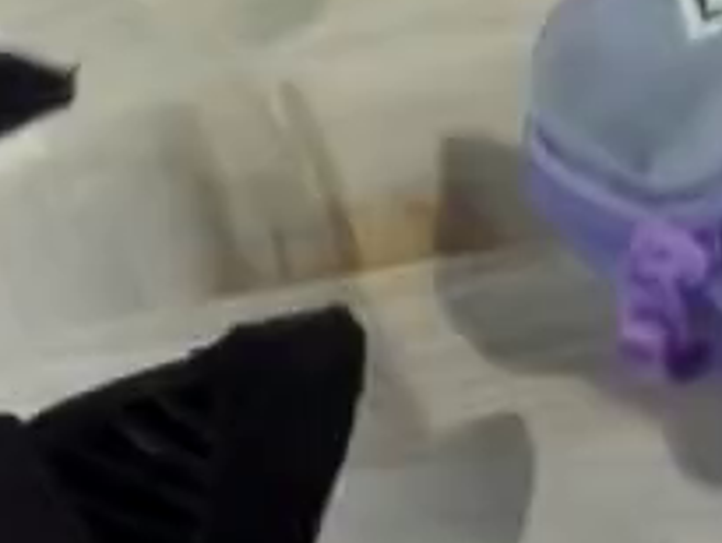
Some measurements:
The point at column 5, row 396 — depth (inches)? 14.3 in
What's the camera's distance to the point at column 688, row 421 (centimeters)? 27.2 cm
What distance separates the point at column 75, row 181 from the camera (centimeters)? 33.2 cm
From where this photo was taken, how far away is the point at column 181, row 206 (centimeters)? 31.9 cm
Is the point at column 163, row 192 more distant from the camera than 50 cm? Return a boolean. False
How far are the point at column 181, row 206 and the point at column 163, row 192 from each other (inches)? 0.2 in
